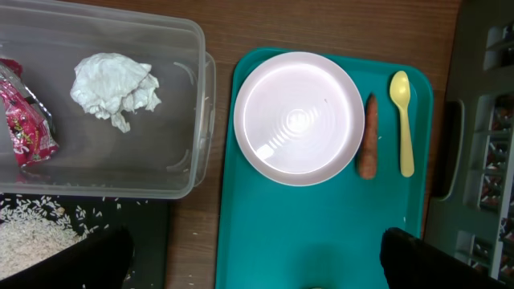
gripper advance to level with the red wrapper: 0.202 metres
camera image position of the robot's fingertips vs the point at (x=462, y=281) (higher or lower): higher
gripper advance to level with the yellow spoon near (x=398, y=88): 0.315 metres
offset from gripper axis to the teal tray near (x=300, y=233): 0.064 metres right, 0.215 metres down
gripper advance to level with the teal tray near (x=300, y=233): 0.219 metres
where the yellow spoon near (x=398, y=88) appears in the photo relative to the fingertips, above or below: above
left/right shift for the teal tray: 0.064 metres right
